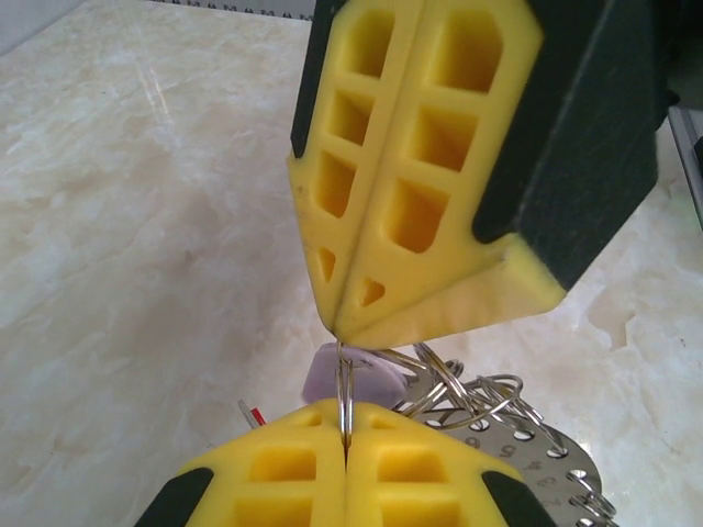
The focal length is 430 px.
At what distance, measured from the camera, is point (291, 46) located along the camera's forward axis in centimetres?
49.6

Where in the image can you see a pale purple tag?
(357, 379)

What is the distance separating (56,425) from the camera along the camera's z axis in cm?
23.5

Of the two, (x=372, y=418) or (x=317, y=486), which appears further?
(x=372, y=418)

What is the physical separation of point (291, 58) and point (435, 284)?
19.00 inches

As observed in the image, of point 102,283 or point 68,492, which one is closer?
point 68,492

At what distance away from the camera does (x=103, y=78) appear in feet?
1.49

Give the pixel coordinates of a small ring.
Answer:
[345, 397]

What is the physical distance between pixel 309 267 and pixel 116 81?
476 mm

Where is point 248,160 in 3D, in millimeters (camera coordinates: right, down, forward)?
(-82, -92, 372)

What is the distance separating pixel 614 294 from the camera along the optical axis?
28.7 centimetres

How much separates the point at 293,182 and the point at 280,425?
0.05 m

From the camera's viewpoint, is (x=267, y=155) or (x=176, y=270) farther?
(x=267, y=155)

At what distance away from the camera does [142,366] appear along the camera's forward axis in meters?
0.26

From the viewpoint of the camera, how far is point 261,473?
72mm

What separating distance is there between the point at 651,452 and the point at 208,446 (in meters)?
0.23

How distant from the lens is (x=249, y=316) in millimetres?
277

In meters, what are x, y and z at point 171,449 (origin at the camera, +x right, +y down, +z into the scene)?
(-0.091, 0.097, 0.227)

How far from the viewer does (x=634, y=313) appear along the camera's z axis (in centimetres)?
27.8

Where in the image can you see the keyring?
(540, 470)
